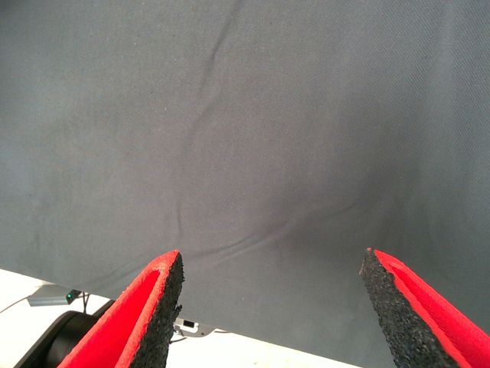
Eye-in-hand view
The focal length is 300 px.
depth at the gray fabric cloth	7.7 inches
